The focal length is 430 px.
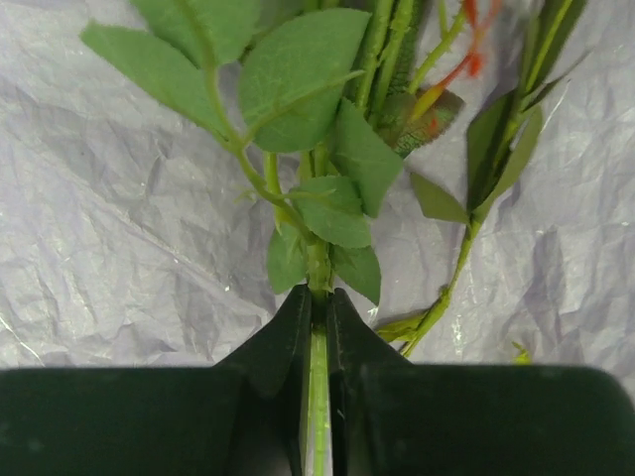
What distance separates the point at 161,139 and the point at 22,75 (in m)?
0.039

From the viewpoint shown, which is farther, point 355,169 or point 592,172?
point 592,172

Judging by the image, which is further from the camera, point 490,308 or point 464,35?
point 490,308

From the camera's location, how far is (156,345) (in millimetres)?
152

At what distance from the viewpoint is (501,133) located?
5.30 inches

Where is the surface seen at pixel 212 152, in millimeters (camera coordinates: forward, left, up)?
(132, 32, 26)

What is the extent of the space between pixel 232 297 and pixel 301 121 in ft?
0.237

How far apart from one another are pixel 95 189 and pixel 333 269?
0.252 ft

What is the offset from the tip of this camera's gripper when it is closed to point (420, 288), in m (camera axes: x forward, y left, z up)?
(0.009, -0.038, 0.001)

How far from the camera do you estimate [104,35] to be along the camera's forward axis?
0.330 feet

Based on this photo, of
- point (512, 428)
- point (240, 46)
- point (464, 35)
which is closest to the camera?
point (512, 428)

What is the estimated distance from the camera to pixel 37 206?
0.132 metres

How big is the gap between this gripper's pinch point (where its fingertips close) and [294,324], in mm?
45

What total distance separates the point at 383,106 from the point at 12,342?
0.140 meters

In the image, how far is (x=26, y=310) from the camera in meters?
0.141

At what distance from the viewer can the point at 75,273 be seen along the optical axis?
0.461ft

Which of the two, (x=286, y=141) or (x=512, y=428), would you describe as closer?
(x=512, y=428)

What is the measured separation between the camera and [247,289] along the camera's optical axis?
151mm

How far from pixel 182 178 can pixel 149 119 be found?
0.064ft

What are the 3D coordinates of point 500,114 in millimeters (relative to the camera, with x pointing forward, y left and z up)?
(132, -57, 38)

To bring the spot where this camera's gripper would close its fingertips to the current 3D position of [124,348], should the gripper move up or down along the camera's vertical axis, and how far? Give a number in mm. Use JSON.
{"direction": "down", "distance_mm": 19}

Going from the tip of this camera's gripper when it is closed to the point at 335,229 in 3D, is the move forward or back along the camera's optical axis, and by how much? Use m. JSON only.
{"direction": "back", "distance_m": 0.037}

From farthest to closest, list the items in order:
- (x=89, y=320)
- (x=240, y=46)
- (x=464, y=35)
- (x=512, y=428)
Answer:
(x=89, y=320) > (x=464, y=35) > (x=240, y=46) > (x=512, y=428)

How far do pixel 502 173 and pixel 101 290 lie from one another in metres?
0.137

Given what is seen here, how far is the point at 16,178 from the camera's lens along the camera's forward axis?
5.05 inches

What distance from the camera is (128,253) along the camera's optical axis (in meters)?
0.141

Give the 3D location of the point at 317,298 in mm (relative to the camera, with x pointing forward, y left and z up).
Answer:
(126, 0, -18)
